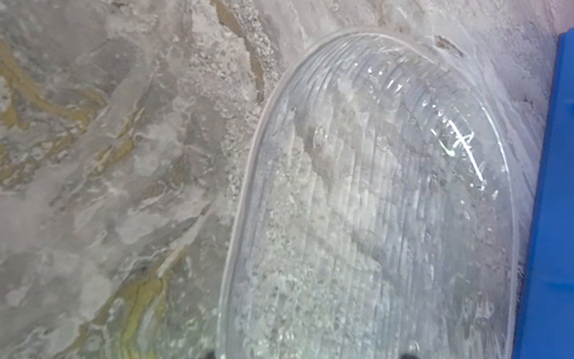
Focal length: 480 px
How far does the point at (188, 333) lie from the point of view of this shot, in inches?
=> 5.6 inches
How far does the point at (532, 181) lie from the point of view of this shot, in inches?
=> 10.5 inches
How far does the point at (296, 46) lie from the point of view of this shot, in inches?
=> 6.5 inches
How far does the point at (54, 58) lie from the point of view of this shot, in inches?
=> 4.7 inches
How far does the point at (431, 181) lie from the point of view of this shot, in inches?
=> 8.3 inches
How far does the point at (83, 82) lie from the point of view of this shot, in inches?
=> 4.8 inches
